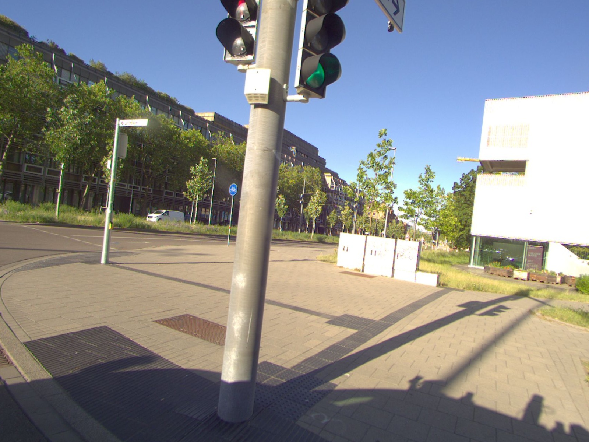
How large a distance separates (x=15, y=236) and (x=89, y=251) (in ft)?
10.6

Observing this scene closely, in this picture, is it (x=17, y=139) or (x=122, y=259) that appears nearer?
(x=122, y=259)

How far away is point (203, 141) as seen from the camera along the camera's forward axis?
2459 inches

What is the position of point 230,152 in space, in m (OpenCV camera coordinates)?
(-11.28, -11.77, 65.82)

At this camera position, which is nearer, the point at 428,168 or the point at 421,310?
the point at 421,310

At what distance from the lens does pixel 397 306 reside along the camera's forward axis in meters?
7.71

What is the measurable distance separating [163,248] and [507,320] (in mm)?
12515

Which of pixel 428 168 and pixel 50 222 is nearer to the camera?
pixel 50 222

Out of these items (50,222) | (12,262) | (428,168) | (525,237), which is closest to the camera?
(12,262)

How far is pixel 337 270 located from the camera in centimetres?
1364

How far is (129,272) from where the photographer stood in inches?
332

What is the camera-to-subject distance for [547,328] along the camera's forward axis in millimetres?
6934

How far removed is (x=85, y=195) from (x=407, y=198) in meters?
43.8

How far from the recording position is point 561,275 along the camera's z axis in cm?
2240

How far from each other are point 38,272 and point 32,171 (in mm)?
53002

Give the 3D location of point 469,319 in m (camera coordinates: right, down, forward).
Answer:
(3.53, 1.92, 7.12)

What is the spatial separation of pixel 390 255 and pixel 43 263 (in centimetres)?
1061

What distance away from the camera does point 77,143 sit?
62.9ft

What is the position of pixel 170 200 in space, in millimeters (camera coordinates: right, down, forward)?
(-23382, -3790, 70243)

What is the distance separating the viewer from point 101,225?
2029 cm

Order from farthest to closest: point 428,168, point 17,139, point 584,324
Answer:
point 17,139 > point 428,168 > point 584,324

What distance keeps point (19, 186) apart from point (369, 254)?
192 ft

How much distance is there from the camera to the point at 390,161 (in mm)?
20444
